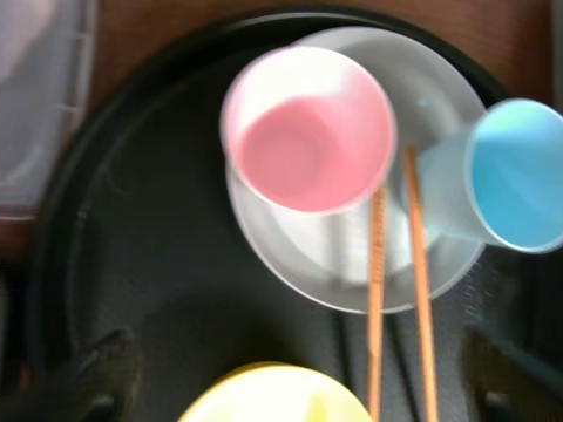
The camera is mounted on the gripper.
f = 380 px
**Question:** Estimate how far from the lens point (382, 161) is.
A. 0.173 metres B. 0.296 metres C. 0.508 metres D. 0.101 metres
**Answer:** A

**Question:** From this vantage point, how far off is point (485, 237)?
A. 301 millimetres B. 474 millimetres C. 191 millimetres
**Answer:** C

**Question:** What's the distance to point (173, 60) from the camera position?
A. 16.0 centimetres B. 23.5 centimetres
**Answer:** B

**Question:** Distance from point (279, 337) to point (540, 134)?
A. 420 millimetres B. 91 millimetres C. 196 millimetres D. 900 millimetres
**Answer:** C

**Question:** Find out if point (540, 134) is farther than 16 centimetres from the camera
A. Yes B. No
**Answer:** A

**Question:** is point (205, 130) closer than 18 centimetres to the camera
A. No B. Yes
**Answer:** A

